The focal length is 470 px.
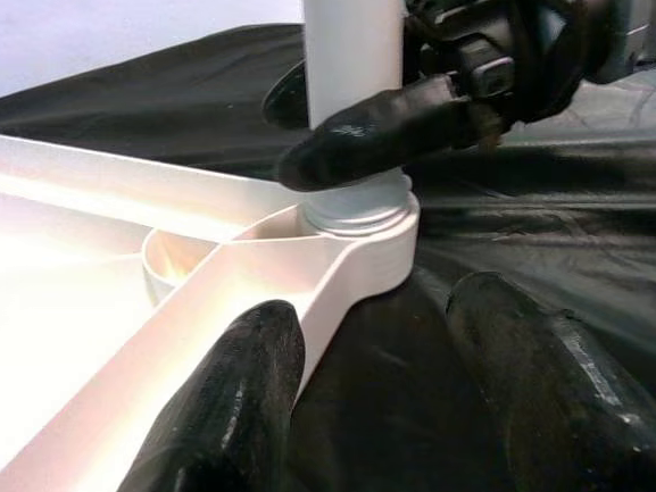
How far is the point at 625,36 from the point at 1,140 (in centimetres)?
30.5

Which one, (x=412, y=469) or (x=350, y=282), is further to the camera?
(x=350, y=282)

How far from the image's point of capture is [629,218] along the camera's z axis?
0.774ft

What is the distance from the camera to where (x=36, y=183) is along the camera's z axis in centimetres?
26.1

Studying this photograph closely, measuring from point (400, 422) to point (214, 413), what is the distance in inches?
4.50

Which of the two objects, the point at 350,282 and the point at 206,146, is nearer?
the point at 350,282

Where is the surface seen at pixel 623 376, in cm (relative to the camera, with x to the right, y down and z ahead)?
(4.1, 1.8, 6.3)

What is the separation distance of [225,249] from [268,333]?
11.6 cm

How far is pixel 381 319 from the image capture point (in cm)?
20.0

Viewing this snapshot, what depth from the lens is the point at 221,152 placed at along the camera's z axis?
30.7 cm

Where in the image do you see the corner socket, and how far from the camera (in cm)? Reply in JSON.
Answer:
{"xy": [362, 226], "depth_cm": 18.5}

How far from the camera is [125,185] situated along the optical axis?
239mm

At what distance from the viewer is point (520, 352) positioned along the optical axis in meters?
0.073

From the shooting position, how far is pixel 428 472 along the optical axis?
0.477 ft

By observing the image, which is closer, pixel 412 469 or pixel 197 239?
pixel 412 469

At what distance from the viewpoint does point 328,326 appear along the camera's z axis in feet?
0.592

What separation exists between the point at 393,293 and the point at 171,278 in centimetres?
9.7

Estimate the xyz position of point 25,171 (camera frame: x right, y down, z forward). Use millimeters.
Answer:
(-169, -42, 261)
